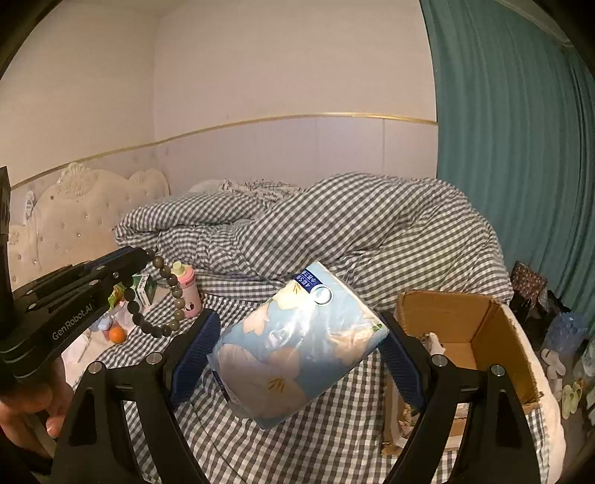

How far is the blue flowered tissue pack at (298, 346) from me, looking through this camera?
About 8.9 centimeters.
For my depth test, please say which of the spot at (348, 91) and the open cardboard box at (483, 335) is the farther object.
The spot at (348, 91).
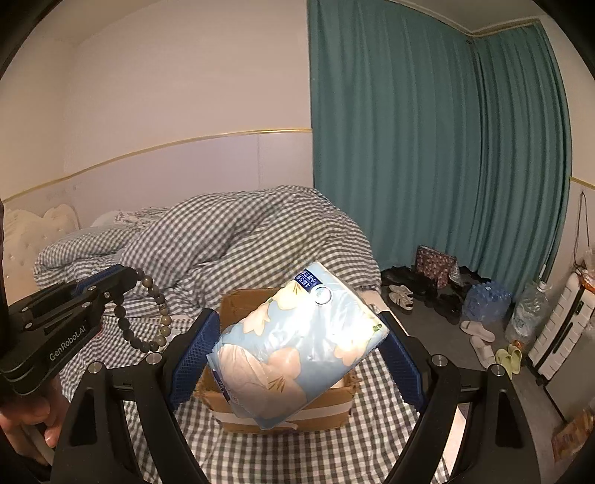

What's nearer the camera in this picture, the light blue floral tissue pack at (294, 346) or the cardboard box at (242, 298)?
The light blue floral tissue pack.
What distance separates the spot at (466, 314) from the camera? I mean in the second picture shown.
About 126.6 centimeters.
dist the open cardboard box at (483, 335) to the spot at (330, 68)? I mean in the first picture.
About 141.2 centimeters.
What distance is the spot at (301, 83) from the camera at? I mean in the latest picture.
About 113.5 centimeters.
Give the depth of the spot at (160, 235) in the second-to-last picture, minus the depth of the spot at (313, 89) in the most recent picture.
-47.3 centimeters.
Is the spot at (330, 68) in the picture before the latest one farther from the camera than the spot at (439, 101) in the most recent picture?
No.
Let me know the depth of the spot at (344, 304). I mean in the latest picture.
About 9.5 centimeters.
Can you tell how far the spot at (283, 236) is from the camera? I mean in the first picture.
About 54.7 centimeters.
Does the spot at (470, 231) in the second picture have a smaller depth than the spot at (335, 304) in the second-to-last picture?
No.
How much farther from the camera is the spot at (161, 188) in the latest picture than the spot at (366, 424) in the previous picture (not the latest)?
98.6 centimeters.
